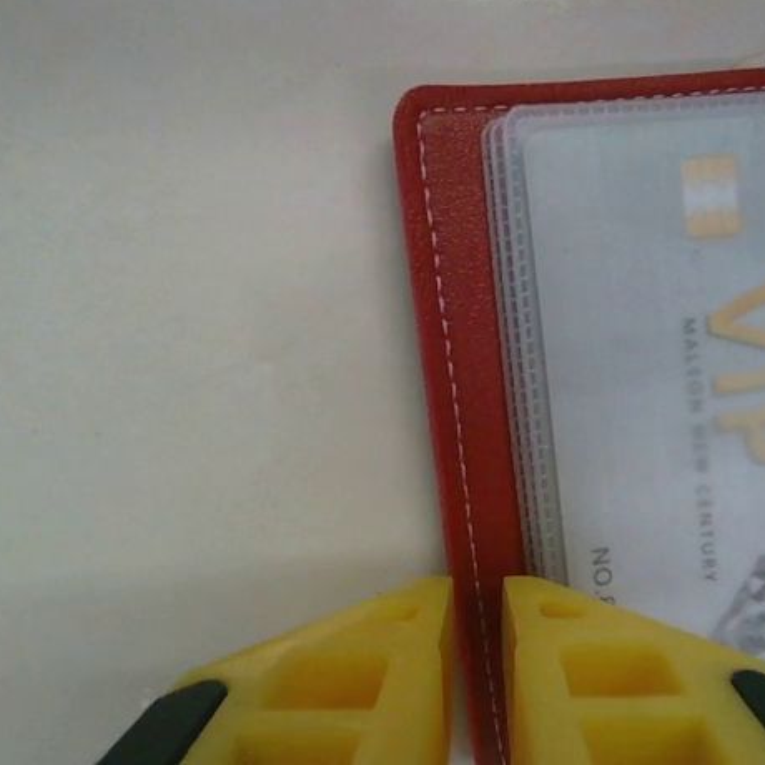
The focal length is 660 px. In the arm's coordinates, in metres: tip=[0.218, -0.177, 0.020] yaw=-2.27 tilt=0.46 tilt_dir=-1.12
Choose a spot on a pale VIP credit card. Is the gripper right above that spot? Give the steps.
Pale VIP credit card: at (709, 233)
Going straight down, the gripper lands at: (479, 608)
Gap right in the image: about 0.030 m
Gap up in the image: about 0.053 m
Image right, in the arm's axes = (cos(yaw), sin(yaw)) = (cos(-2.27), sin(-2.27)) = (-0.644, -0.765)
Image up, in the arm's axes = (-sin(yaw), cos(yaw)) = (0.765, -0.644)
Move = gap right * image right + gap up * image up = 0.030 * (-0.644, -0.765) + 0.053 * (0.765, -0.644) = (0.021, -0.057) m
New position = tip + move = (0.218, -0.177) + (0.021, -0.057) = (0.239, -0.234) m
Length of the move = sqrt(0.021^2 + (-0.057)^2) = 0.061 m
Lined up (within 0.02 m)? 0.061 >= 0.02, so no
